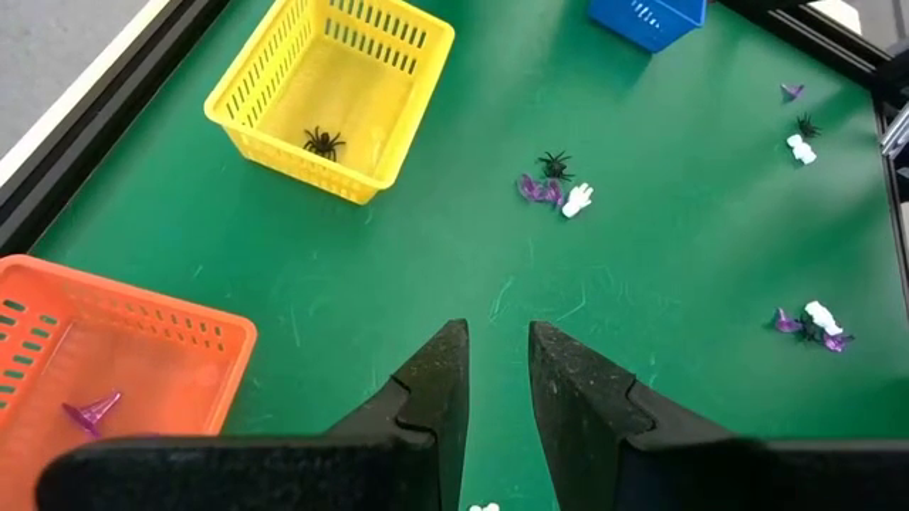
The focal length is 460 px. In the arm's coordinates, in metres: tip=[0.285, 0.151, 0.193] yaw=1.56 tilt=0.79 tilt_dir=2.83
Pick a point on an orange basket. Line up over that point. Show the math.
Orange basket: pixel (100, 338)
Going straight down, the gripper lands at: (384, 411)
Gap right in the picture ≈ -0.157 m
Gap up in the picture ≈ 0.032 m
Picture right, in the arm's axes = (cos(yaw), sin(yaw)) = (cos(1.56), sin(1.56)) = (0.011, 1.000)
Picture up, in the arm's axes = (-sin(yaw), cos(yaw)) = (-1.000, 0.011)
Move = gap right × picture right + gap up × picture up = -0.157 × (0.011, 1.000) + 0.032 × (-1.000, 0.011) = (-0.034, -0.157) m
Goal = tip + move = (0.285, 0.151) + (-0.034, -0.157) = (0.251, -0.006) m
Distance to move = √((-0.034)² + (-0.157)²) = 0.161 m
Lined up before moving (within 0.02 m)? 0.161 ≥ 0.02, so no
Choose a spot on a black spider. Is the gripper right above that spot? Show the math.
Black spider: pixel (554, 171)
Going straight down, the gripper lands at: (384, 411)
Gap right in the picture ≈ 0.133 m
Gap up in the picture ≈ 0.199 m
Picture right, in the arm's axes = (cos(yaw), sin(yaw)) = (cos(1.56), sin(1.56)) = (0.011, 1.000)
Picture up, in the arm's axes = (-sin(yaw), cos(yaw)) = (-1.000, 0.011)
Move = gap right × picture right + gap up × picture up = 0.133 × (0.011, 1.000) + 0.199 × (-1.000, 0.011) = (-0.198, 0.135) m
Goal = tip + move = (0.285, 0.151) + (-0.198, 0.135) = (0.087, 0.286) m
Distance to move = √((-0.198)² + 0.135²) = 0.240 m
Lined up (within 0.02 m)? 0.240 ≥ 0.02, so no
